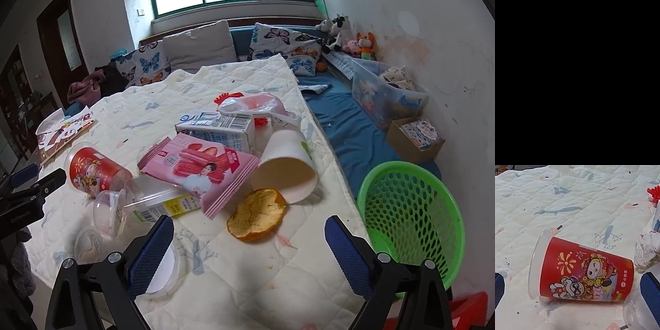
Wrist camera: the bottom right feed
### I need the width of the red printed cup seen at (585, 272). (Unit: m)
About 0.065m, judging by the image.

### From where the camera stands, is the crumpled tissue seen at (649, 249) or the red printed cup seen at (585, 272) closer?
Should be the red printed cup.

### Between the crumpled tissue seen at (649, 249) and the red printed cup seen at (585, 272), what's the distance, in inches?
Around 3.8in, point to point.

